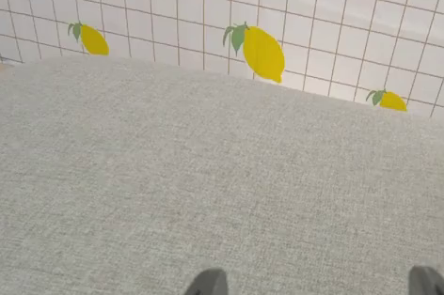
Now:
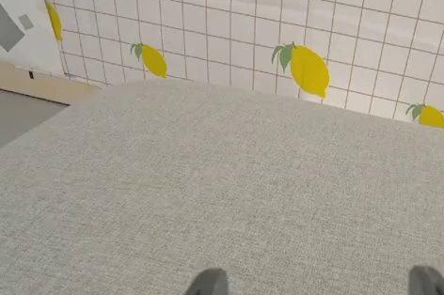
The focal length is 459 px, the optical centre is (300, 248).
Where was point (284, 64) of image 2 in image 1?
[236, 46]
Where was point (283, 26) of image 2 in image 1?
[234, 5]
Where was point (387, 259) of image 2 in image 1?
[340, 263]
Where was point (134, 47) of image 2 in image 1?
[71, 27]
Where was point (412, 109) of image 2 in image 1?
[372, 95]
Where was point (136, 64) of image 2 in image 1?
[75, 46]
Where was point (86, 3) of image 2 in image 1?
out of view
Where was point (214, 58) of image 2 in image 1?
[160, 40]
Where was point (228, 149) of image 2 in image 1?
[153, 133]
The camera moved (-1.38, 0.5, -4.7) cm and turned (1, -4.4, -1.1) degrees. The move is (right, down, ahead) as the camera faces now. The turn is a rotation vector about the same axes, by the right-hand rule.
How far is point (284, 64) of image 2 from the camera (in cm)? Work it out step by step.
Match in image 1: (236, 46)
Lens distortion: small
Corrected for the turn = (236, 46) rotated by (-1, 4.4, 1.1) degrees = (276, 56)
Disparity in x = 276 − 284 = -8 px, too small to triangulate
Depth by eye ≈ 89.8 cm
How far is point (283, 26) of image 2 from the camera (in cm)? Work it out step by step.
Match in image 1: (234, 5)
Lens distortion: small
Corrected for the turn = (234, 5) rotated by (-1, 4.4, 1.1) degrees = (275, 16)
Disparity in y = 16 − 26 = -10 px
Pixels from centre = 16 − 248 = -232 px
Depth = (focal length × move down − pixels from centre × move ahead) / disparity = (459 × 0.5 − (-232) × (-4.7)) / (-10) = (229.5 − 1090.4) / (-10) = -860.9 / (-10) = 86.1 cm
